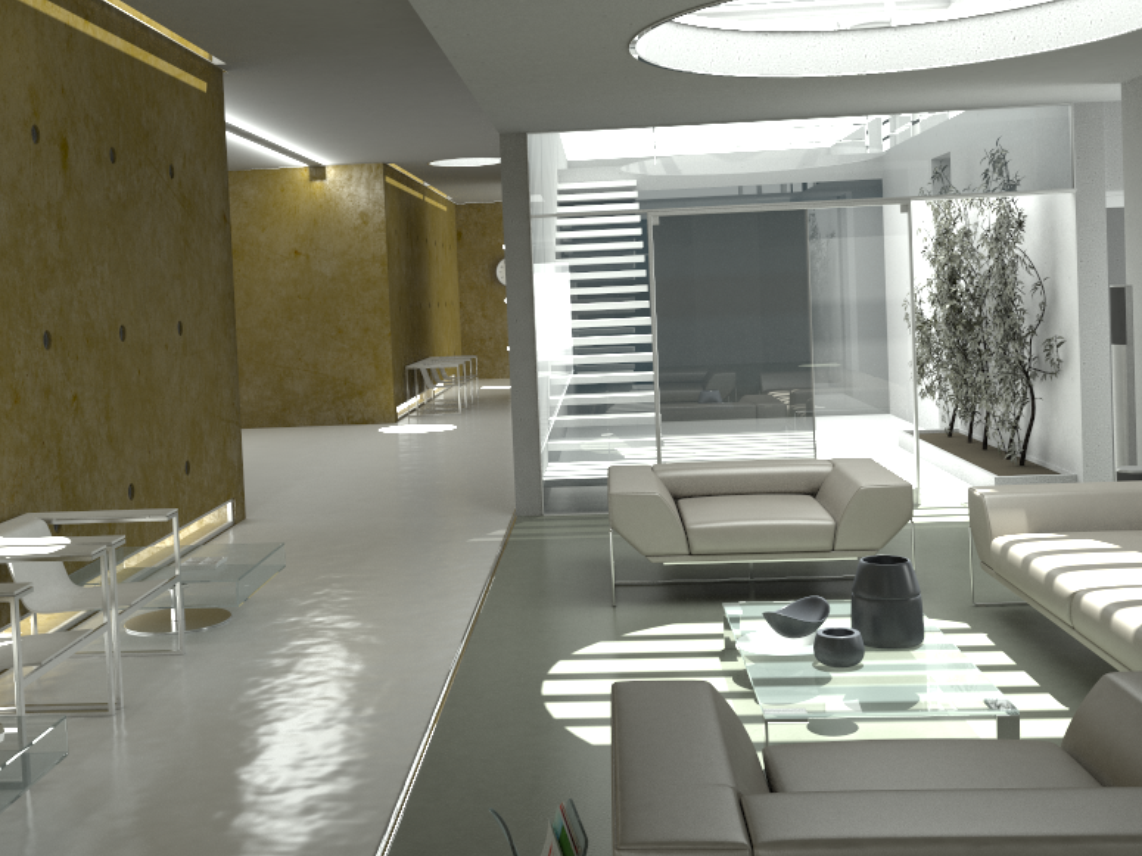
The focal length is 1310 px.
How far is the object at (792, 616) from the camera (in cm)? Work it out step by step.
Edges: (770, 627), (829, 604)
True span: about 24.3 cm
Apparent span = sqrt((829 - 770)^2 + (627 - 604)^2) = 63 px
Depth = focal length * true span / apparent span = 1310 * 24.3 / 63 = 505.3 cm
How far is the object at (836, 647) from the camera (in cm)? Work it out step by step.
Edges: (813, 648), (864, 648)
True span: about 18.5 cm
Apparent span = 864 - 813 = 51 px
Depth = focal length * true span / apparent span = 1310 * 18.5 / 51 = 475.2 cm
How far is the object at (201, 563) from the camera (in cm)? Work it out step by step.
Edges: (181, 564), (227, 561)
True span: about 22.5 cm
Apparent span = sqrt((227 - 181)^2 + (564 - 561)^2) = 46 px
Depth = focal length * true span / apparent span = 1310 * 22.5 / 46 = 640.8 cm
